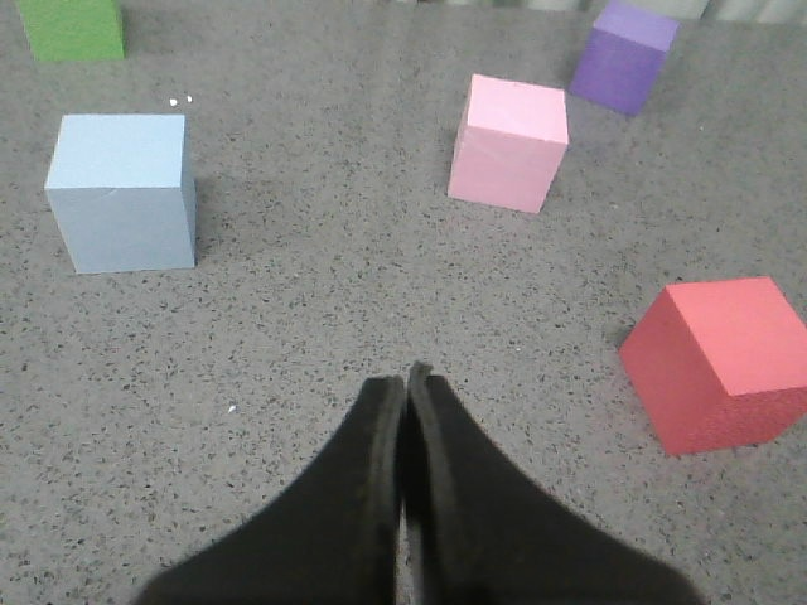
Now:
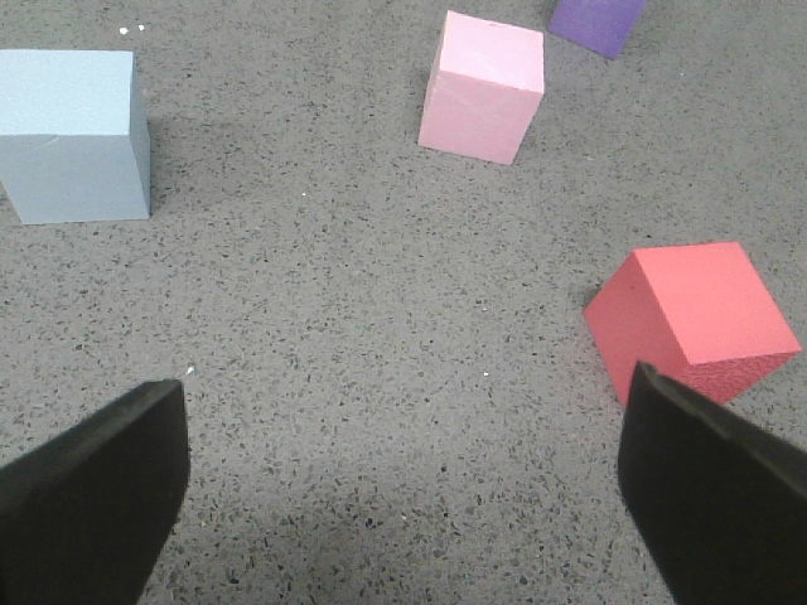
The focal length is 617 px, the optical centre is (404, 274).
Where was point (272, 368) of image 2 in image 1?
[311, 407]
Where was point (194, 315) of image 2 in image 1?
[236, 357]
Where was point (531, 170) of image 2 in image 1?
[558, 218]
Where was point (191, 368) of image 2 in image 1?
[232, 407]
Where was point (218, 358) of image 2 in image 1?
[259, 397]
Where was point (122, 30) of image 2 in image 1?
[172, 102]
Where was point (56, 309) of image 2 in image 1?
[105, 351]
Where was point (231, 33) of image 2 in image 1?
[271, 102]
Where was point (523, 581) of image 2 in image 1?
out of view
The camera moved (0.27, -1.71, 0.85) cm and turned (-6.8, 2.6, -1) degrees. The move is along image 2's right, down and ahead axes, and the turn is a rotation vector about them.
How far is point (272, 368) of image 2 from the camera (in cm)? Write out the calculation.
Match in image 1: (311, 407)
Lens distortion: small
With the camera's turn undone = (311, 407) rotated by (6.8, -2.6, 1) degrees = (282, 331)
Shift in y = 331 - 368 = -37 px
Pixels from centre = 331 - 274 = 57 px
Depth = (focal length * move down - pixels from centre * move ahead) / shift = (617 * (-1.71) - 57 * 0.85) / (-37) = (-1055.07 - 48.45) / (-37) = -1103.52 / (-37) = 29.8 cm
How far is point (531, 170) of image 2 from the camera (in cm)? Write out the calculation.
Match in image 1: (558, 218)
Lens distortion: small
With the camera's turn undone = (558, 218) rotated by (6.8, -2.6, 1) degrees = (533, 146)
Shift in y = 146 - 170 = -24 px
Pixels from centre = 146 - 274 = -128 px
Depth = (focal length * move down - pixels from centre * move ahead) / shift = (617 * (-1.71) - (-128) * 0.85) / (-24) = (-1055.07 - (-108.8)) / (-24) = -946.27 / (-24) = 39.4 cm
